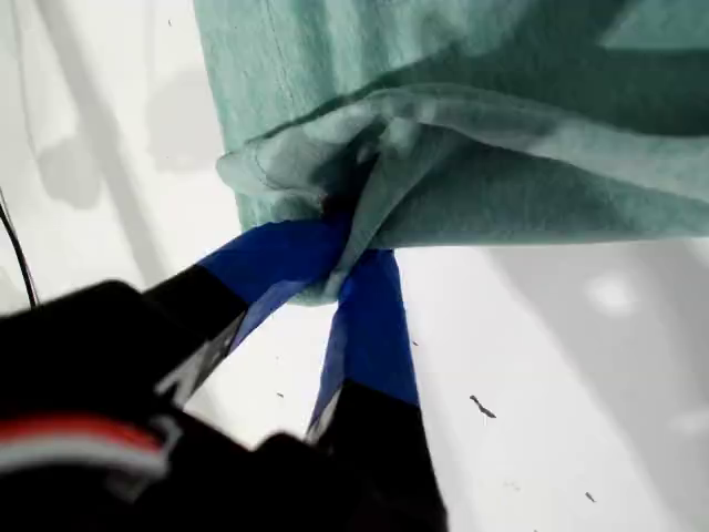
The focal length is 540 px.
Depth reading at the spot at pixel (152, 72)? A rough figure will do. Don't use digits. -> Two hundred forty-six millimetres
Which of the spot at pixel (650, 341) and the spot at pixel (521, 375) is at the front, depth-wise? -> The spot at pixel (650, 341)
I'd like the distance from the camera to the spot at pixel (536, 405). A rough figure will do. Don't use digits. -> One hundred ninety-two millimetres
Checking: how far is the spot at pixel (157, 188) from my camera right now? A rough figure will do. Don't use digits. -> Two hundred eighty-eight millimetres
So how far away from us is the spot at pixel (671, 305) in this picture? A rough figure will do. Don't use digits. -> One hundred forty-nine millimetres
